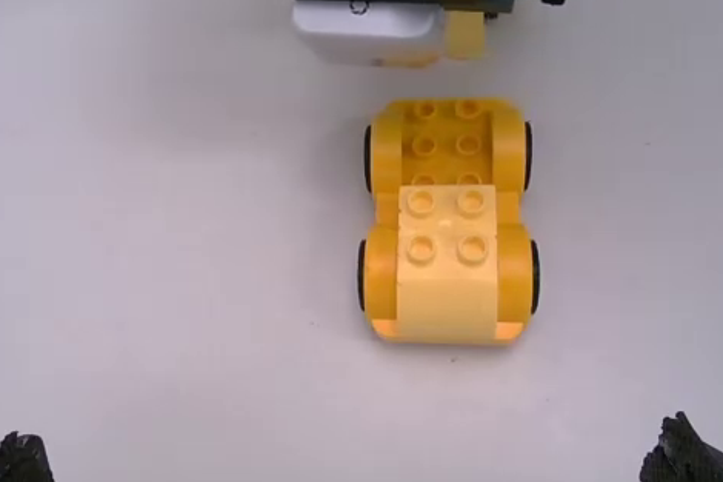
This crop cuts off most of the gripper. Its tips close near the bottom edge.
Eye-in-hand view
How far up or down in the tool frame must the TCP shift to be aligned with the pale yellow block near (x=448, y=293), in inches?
Down: 0.9 in
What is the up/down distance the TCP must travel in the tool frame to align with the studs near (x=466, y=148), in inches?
Up: 0.3 in
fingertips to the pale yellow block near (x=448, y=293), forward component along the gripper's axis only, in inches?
3.8 in
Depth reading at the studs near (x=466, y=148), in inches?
8.8 in
